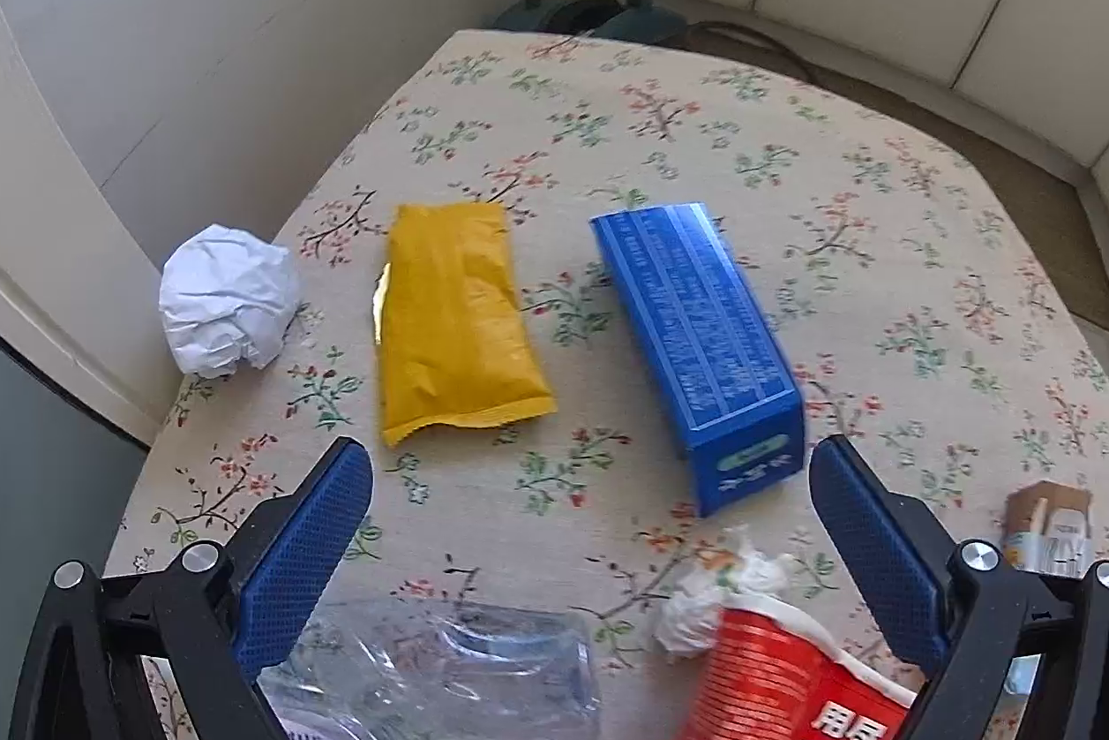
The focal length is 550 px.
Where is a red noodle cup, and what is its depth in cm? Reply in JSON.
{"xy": [780, 733], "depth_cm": 12.2}
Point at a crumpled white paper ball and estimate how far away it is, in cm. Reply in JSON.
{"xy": [226, 300], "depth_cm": 19.5}
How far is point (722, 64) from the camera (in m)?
0.38
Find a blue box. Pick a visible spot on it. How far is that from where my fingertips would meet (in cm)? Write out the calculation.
Where the fingertips would meet: at (592, 436), depth ~ 13.1 cm
Blue box: at (700, 336), depth ~ 22.0 cm
Ahead = object depth - fingertip depth = 22.0 - 13.1 = 8.9 cm
Right of the fingertips ~ 4.4 cm
Down from the fingertips ~ -1.8 cm
Straight-line distance = sqrt(ahead**2 + right**2 + down**2) = sqrt(8.9**2 + 4.4**2 + (-1.8)**2) = 10.1 cm
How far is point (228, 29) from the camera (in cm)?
31.5
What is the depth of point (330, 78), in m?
0.47
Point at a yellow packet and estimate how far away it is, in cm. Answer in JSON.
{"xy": [453, 322], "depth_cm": 23.6}
